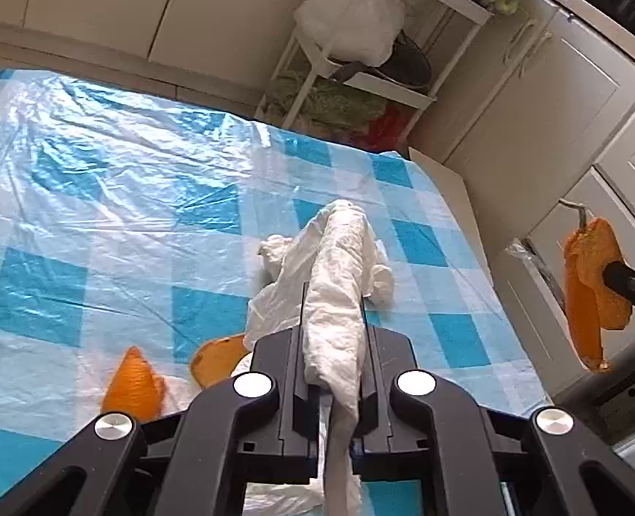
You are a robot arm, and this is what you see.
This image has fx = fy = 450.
Is the gap between the camera and the crumpled white tissue at 339,291 smaller than 2 in? Reply YES or NO.
Answer: NO
Is the gap between the camera and the table at 57,221 smaller than 20 in? Reply YES or NO.
Answer: YES
Is the gap between the camera and the spot at pixel 297,26 smaller than 20 in? Reply YES or NO.
Answer: NO
